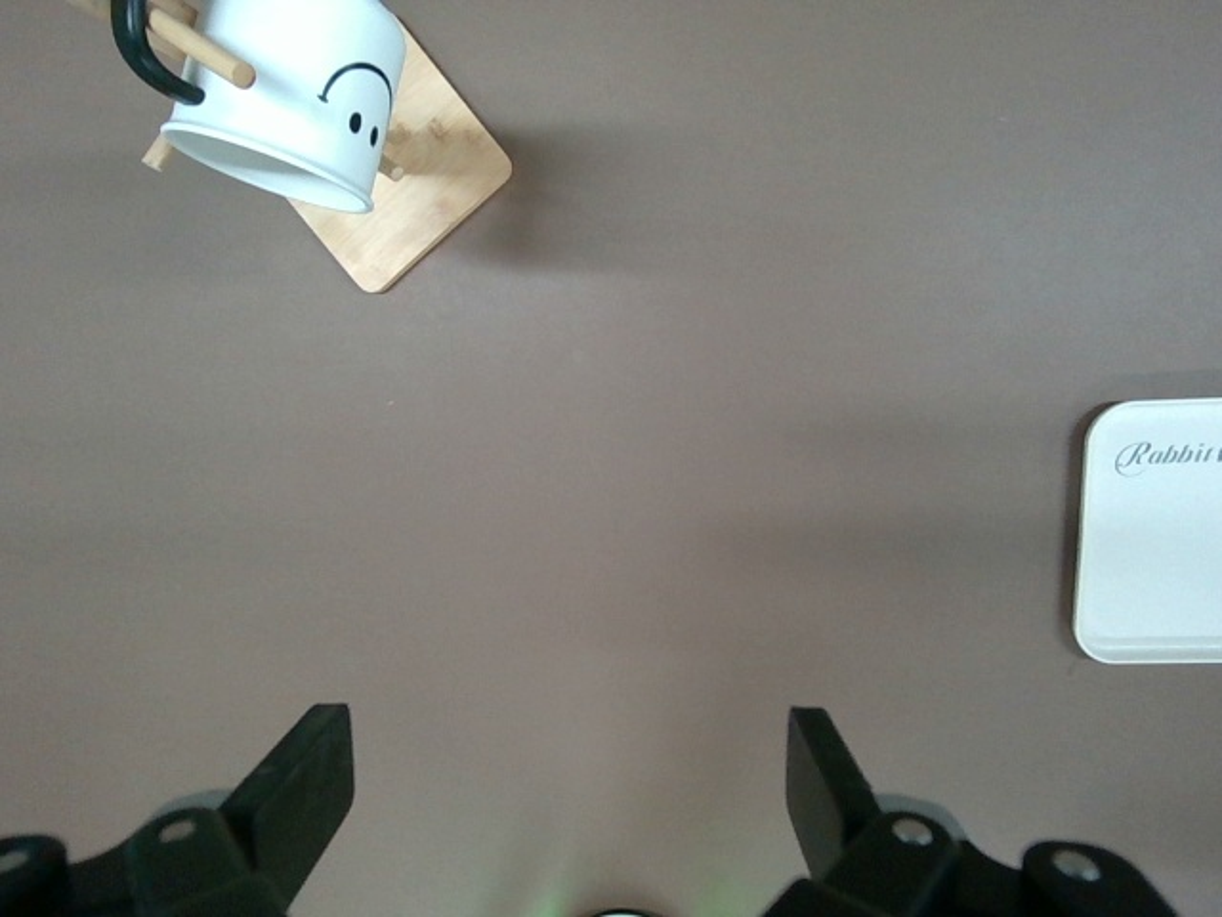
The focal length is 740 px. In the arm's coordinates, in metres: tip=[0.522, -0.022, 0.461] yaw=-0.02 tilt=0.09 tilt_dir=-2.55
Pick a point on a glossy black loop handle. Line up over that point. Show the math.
Glossy black loop handle: at (128, 39)
Where the gripper would land: (647, 461)
Error right in the picture ≈ -0.189 m
Error up in the picture ≈ 0.213 m
Picture right, in the arm's axes = (cos(yaw), sin(yaw)) = (cos(-0.02), sin(-0.02)) = (1.000, -0.020)
Picture up, in the arm's axes = (-sin(yaw), cos(yaw)) = (0.020, 1.000)
Move = error right × picture right + error up × picture up = -0.189 × (1.000, -0.020) + 0.213 × (0.020, 1.000) = (-0.185, 0.217) m
New position = tip + move = (0.522, -0.022) + (-0.185, 0.217) = (0.337, 0.195) m
Length of the move = √((-0.185)² + 0.217²) = 0.285 m
Lined up to begin with (within 0.02 m)? 0.285 ≥ 0.02, so no
